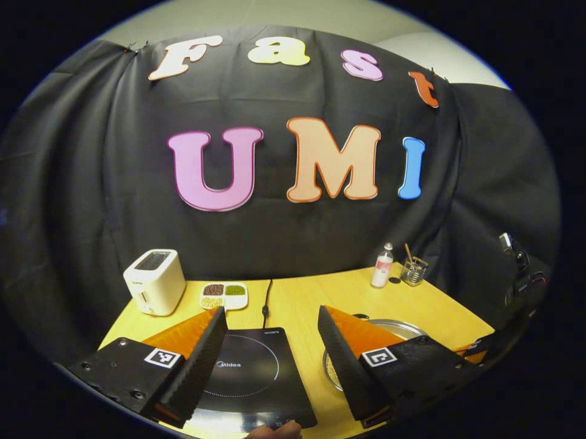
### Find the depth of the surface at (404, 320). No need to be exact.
Depth: 0.45 m.

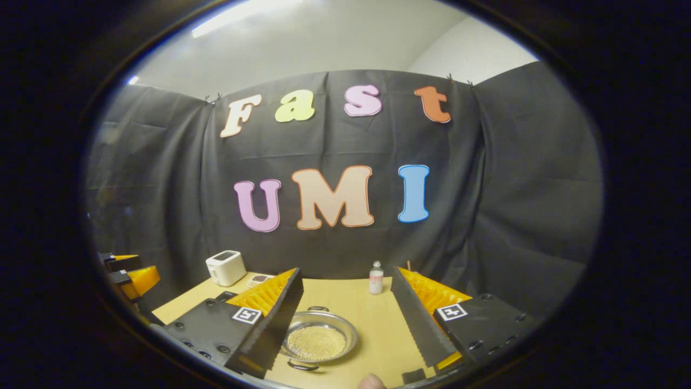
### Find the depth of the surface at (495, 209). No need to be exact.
Depth: 0.64 m.

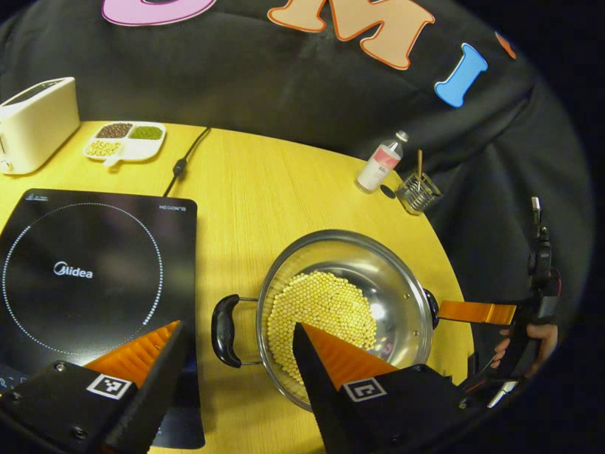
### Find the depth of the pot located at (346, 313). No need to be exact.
Depth: 0.30 m.

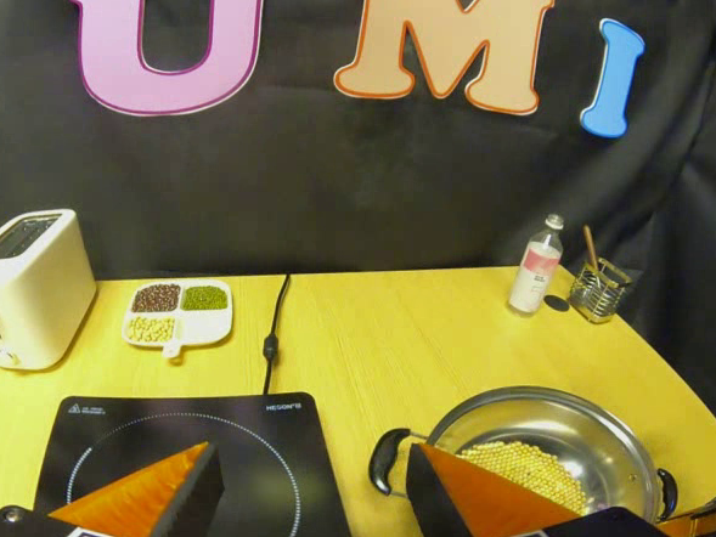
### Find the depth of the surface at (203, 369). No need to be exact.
Depth: 0.42 m.

